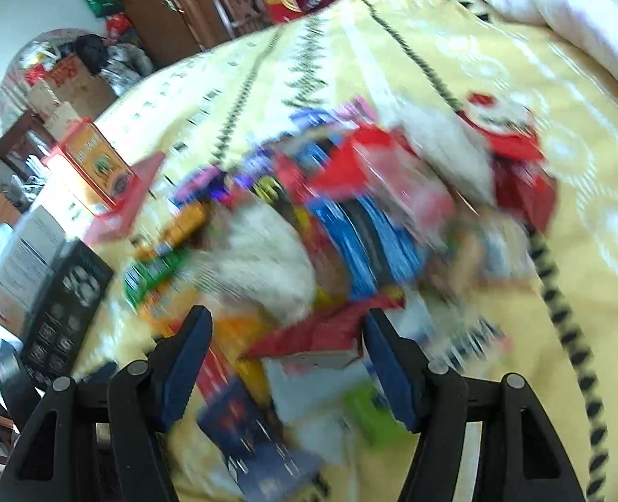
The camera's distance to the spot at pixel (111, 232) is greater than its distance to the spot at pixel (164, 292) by 9 cm.
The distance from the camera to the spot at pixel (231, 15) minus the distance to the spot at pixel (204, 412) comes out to 119 cm.
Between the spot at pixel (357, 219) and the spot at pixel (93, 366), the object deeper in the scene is the spot at pixel (93, 366).
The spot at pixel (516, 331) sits 14 cm from the camera.
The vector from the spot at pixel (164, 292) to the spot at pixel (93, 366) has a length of 13 cm.
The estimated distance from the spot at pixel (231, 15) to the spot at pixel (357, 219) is 199 cm.
